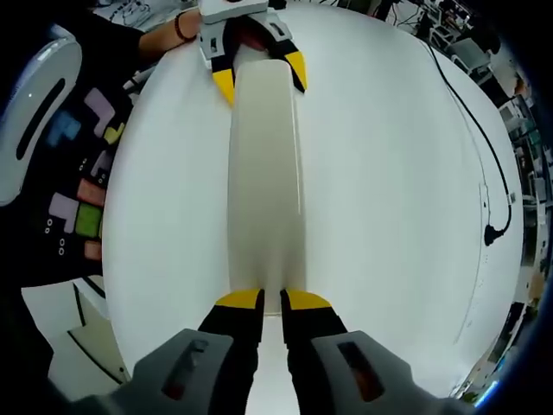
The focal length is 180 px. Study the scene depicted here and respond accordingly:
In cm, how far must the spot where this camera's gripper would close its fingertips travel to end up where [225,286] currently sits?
6.1

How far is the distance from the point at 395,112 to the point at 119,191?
0.359 m

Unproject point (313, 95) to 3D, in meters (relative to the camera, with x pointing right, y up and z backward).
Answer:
(0.044, 0.125, -0.173)

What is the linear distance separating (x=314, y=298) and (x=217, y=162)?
142 millimetres

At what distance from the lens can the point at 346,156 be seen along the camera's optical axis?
162 millimetres

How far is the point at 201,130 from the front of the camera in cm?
17.1

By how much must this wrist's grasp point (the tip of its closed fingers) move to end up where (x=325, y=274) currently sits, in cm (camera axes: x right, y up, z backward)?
(3.4, -0.4, -2.2)

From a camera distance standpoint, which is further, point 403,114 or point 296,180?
point 403,114

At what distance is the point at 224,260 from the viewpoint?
0.505 feet

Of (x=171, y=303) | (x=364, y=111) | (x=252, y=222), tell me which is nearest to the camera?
(x=252, y=222)

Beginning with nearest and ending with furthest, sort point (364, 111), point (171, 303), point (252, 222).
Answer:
point (252, 222)
point (171, 303)
point (364, 111)

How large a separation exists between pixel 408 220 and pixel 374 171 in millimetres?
64

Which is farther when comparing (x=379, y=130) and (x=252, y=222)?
(x=379, y=130)

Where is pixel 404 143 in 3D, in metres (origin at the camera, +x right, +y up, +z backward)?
(0.154, 0.075, -0.163)

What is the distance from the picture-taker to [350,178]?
16.0 centimetres

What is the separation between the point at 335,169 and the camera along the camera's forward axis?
0.529 ft

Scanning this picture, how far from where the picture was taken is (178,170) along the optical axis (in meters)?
0.166

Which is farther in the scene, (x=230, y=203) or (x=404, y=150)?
(x=404, y=150)

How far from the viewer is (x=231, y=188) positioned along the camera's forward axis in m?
0.134

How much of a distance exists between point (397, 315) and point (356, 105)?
241mm

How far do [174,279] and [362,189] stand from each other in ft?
0.669

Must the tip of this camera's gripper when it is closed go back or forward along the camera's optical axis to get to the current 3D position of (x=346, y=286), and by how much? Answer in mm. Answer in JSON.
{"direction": "forward", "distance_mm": 19}

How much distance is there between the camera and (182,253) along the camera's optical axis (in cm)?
15.5

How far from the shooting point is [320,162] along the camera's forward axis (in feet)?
0.533

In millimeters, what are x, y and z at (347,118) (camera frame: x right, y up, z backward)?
(80, 96, -168)

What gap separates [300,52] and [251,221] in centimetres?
18.9

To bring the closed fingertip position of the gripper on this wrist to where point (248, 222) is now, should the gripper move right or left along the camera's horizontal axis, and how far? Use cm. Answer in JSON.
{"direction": "left", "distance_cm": 2.9}
